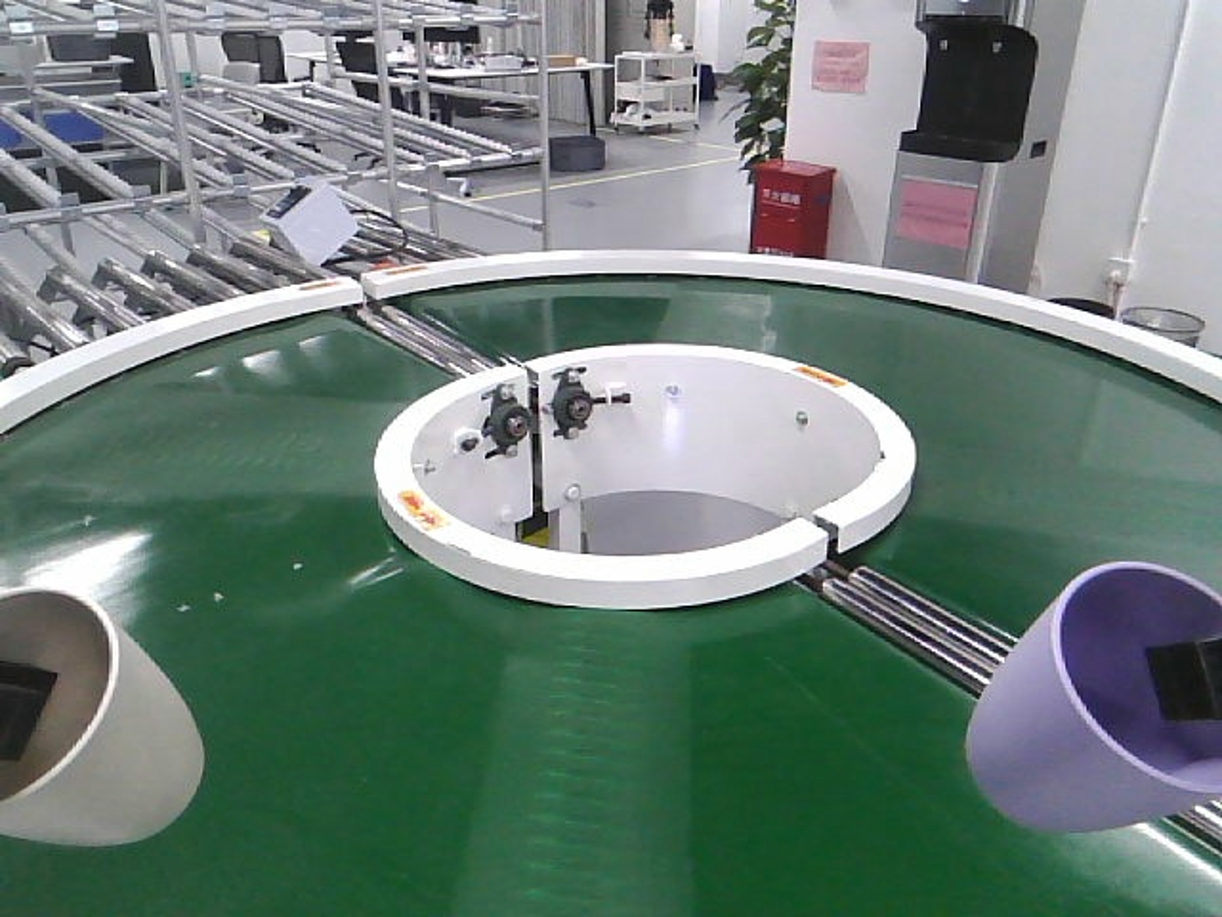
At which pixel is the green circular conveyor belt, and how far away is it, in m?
(390, 728), 0.740 m
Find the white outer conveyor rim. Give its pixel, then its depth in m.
(126, 367), 1.389 m
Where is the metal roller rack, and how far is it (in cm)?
(178, 127), 221.7 cm
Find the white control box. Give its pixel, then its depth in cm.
(319, 218), 208.0 cm
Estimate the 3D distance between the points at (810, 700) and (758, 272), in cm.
119.8
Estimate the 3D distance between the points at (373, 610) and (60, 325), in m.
1.22
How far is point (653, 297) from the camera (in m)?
1.88
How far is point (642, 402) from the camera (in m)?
1.40
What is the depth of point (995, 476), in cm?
113.0
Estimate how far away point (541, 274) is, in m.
1.84
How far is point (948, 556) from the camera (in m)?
0.97
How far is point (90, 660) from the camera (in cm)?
37.5
